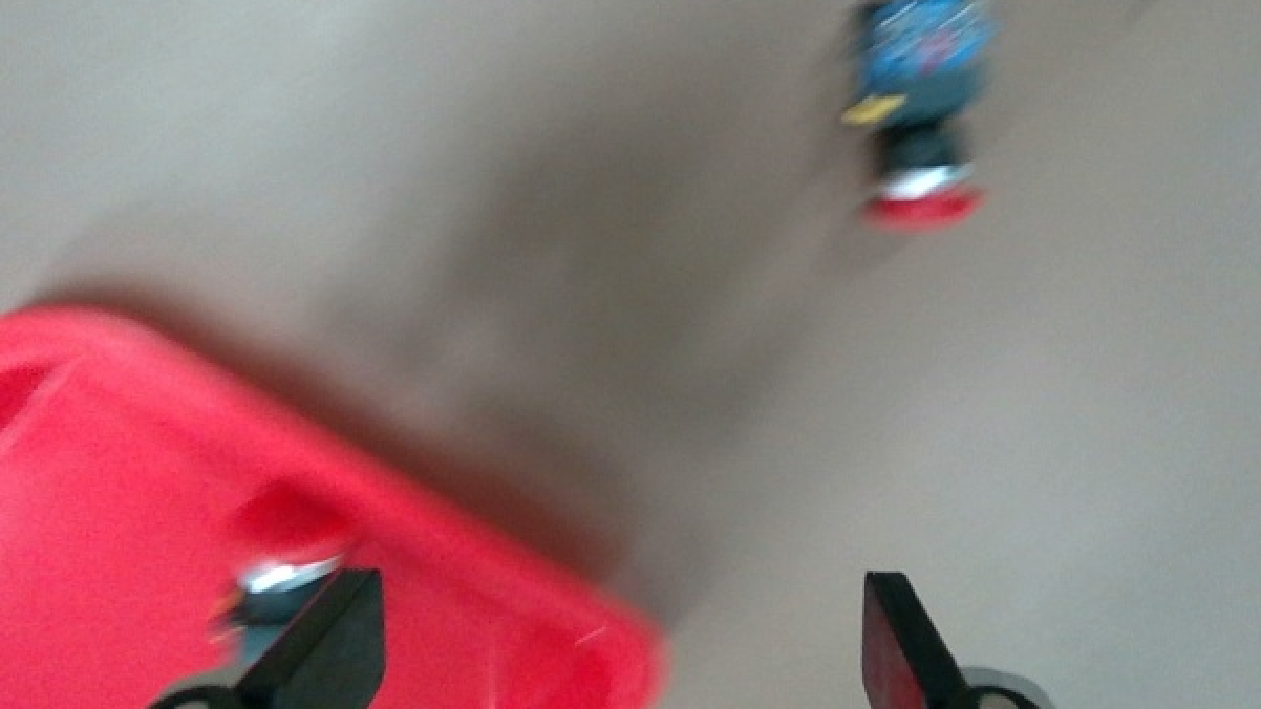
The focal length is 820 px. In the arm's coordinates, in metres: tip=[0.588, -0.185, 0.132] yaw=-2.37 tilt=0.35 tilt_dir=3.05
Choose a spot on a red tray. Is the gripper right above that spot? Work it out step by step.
Red tray: pixel (137, 449)
Where the gripper would land: (557, 329)
Gap right in the picture ≈ -0.139 m
Gap up in the picture ≈ -0.024 m
Picture right, in the arm's axes = (cos(yaw), sin(yaw)) = (cos(-2.37), sin(-2.37)) = (-0.717, -0.697)
Picture up, in the arm's axes = (-sin(yaw), cos(yaw)) = (0.697, -0.717)
Move = gap right * picture right + gap up * picture up = -0.139 * (-0.717, -0.697) + (-0.024) * (0.697, -0.717) = (0.083, 0.114) m
Target = tip + move = (0.588, -0.185) + (0.083, 0.114) = (0.671, -0.071) m
Length of the move = sqrt(0.083^2 + 0.114^2) = 0.141 m
Lined up (within 0.02 m)? 0.141 >= 0.02, so no
